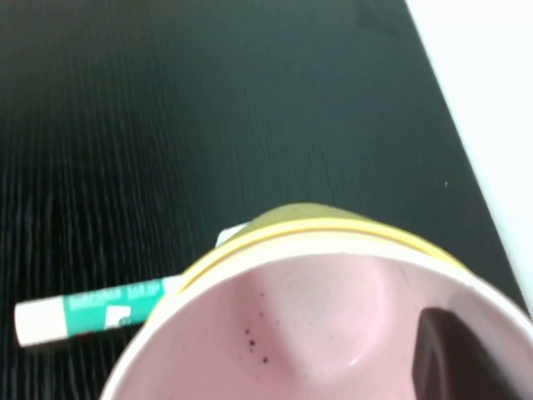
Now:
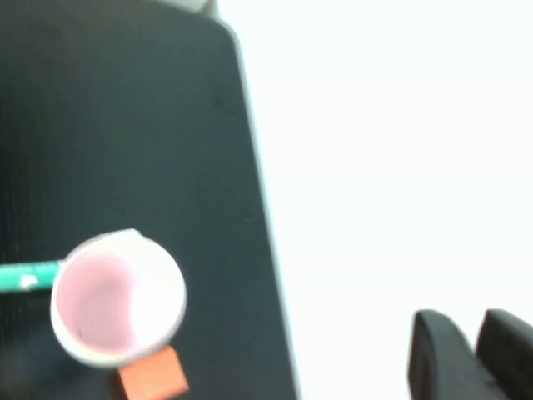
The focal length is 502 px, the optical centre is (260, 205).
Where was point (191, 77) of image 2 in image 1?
out of view
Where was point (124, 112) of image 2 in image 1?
[243, 53]
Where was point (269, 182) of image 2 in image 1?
[476, 125]
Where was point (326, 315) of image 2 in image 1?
out of view
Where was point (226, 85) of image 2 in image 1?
out of view
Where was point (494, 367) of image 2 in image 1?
on the gripper
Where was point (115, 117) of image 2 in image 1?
[231, 63]
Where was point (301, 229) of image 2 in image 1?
out of view
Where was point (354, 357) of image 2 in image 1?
out of view
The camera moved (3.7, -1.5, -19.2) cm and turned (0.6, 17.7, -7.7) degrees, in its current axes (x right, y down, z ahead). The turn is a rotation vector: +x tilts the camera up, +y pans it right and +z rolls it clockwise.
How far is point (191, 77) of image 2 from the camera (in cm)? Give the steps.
Match in image 1: out of view, so can't triangulate
Estimated depth ≈ 62.3 cm
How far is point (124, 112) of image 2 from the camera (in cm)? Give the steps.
Match in image 1: (243, 53)
Lens distortion: small
With the camera's turn undone = (243, 53) rotated by (-0.6, -17.7, 7.7) degrees = (104, 39)
Disparity in y = 39 - 112 = -73 px
Pixels from centre = 39 - 205 = -166 px
Depth = (focal length · move down - pixels from centre · move ahead) / disparity = (502 · (-1.5) - (-166) · (-19.2)) / (-73) = (-753 - 3187.2) / (-73) = -3940.2 / (-73) = 54.0 cm
